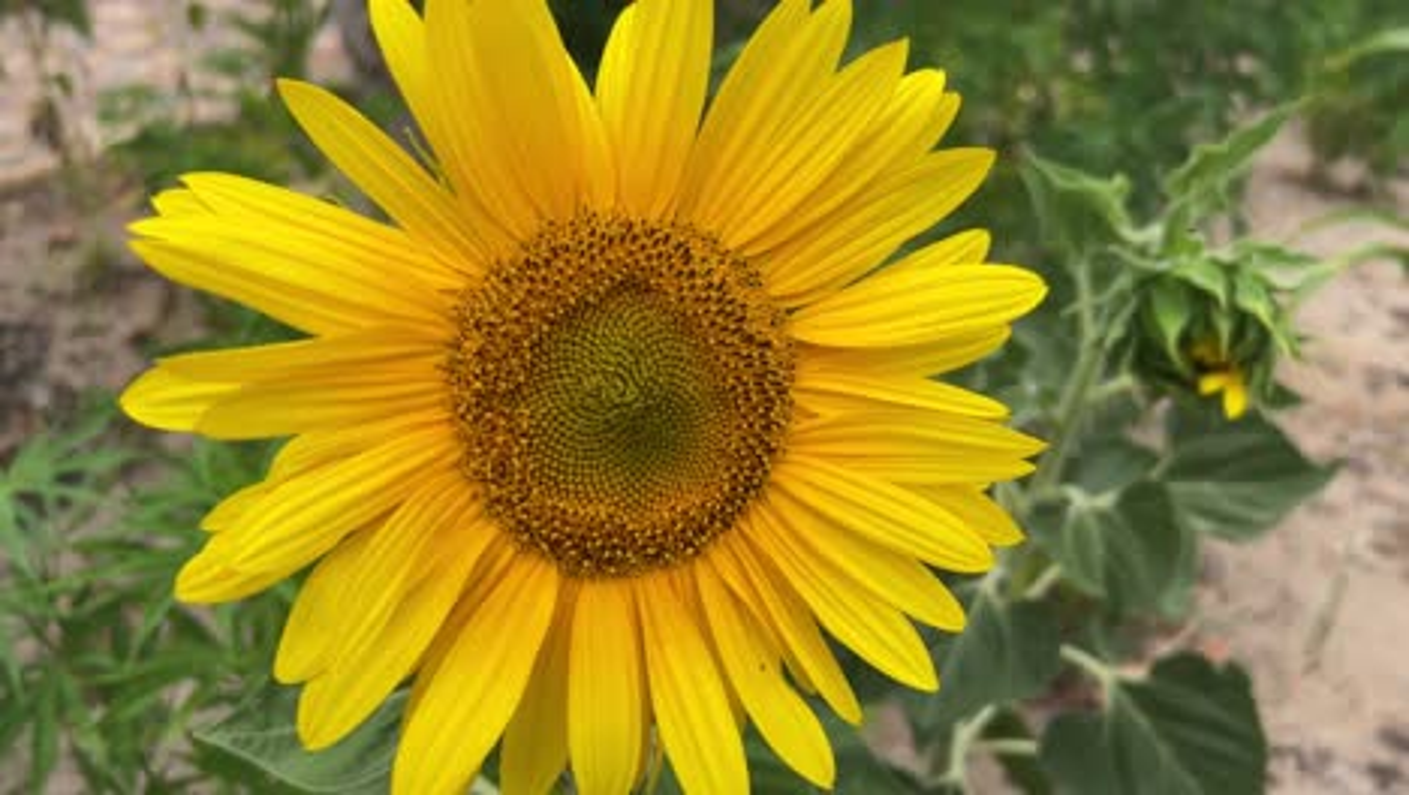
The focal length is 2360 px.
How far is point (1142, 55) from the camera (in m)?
0.866
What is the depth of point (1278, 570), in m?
0.879
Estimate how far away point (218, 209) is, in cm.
41.0
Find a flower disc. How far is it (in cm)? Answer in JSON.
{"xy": [621, 392], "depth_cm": 45.0}
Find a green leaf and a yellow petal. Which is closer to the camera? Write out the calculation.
Green leaf: at (1235, 474), depth ≈ 65.1 cm
Yellow petal: at (311, 359), depth ≈ 41.6 cm
Compare the depths: 41.6 < 65.1
Answer: yellow petal
